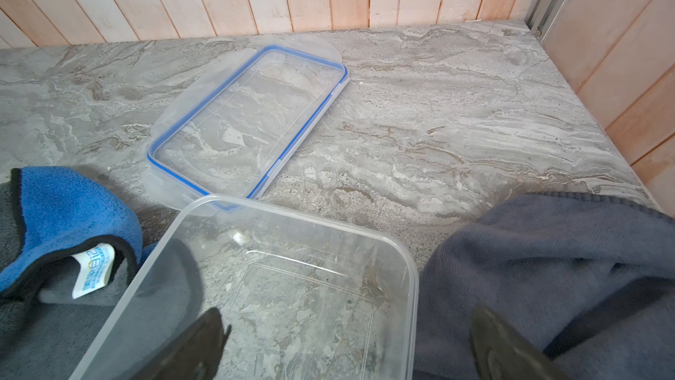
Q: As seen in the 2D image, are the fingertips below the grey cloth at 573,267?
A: yes
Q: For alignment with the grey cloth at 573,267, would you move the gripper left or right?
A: right
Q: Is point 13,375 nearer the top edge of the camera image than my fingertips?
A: no
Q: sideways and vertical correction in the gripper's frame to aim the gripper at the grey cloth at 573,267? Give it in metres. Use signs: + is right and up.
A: 0.131, -0.024
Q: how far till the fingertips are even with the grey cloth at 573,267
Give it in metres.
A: 0.051
